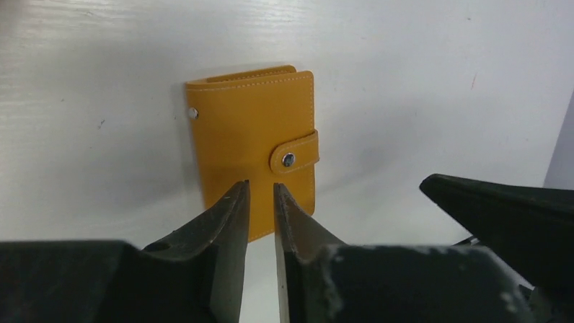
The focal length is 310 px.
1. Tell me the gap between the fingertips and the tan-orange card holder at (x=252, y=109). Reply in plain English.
From the end effector fingertips to the tan-orange card holder at (x=252, y=109) it is 2.0 in.
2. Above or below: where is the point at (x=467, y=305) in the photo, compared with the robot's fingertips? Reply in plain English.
In the photo, the point at (x=467, y=305) is below the robot's fingertips.
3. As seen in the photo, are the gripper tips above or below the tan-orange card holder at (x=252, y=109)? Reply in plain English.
The gripper tips appear below the tan-orange card holder at (x=252, y=109) in the photo.
